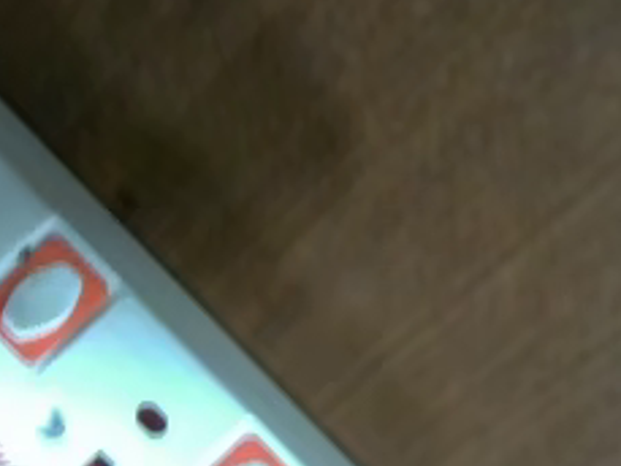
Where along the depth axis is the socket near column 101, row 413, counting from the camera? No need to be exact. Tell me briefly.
0.18 m, roughly.

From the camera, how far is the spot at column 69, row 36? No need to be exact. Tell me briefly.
Maybe 0.19 m.

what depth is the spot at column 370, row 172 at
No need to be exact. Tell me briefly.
0.18 m or so.

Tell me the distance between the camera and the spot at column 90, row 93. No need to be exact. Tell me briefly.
I'd estimate 0.19 m.

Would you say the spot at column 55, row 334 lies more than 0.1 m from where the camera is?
yes

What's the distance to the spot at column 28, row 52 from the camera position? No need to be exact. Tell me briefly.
It's roughly 0.19 m from the lens.

